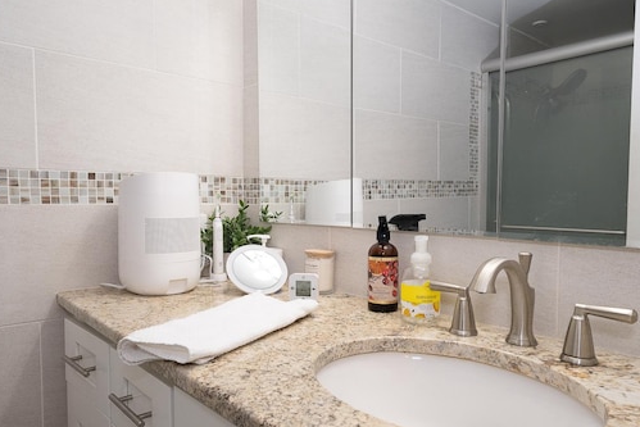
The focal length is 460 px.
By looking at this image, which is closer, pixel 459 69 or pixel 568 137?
pixel 568 137

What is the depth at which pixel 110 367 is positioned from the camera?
3.04ft

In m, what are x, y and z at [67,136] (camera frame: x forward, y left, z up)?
(1.20, 0.65, 0.20)

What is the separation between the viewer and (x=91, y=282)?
4.11 feet

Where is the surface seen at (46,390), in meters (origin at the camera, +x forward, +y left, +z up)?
(1.18, 0.71, -0.46)

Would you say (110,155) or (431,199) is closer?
(431,199)

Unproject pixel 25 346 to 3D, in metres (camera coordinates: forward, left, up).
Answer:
(1.15, 0.74, -0.33)

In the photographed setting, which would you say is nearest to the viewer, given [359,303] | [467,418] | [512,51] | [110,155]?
[467,418]

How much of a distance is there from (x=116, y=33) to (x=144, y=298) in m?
0.72

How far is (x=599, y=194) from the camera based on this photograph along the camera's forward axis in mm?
734

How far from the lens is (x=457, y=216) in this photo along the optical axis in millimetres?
927

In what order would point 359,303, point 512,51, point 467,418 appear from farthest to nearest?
point 359,303 → point 512,51 → point 467,418

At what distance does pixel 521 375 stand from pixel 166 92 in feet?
3.89

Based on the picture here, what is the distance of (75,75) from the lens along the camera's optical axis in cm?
121

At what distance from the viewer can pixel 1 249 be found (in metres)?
1.11

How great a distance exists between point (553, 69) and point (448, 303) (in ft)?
1.58

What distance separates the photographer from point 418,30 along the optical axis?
104 cm

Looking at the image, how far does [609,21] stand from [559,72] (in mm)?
99

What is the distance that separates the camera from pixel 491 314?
0.87 m

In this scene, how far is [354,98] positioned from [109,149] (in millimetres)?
681

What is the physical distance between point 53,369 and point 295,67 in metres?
1.07

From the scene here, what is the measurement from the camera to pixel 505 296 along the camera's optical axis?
0.85 metres

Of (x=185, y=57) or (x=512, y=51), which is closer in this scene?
(x=512, y=51)
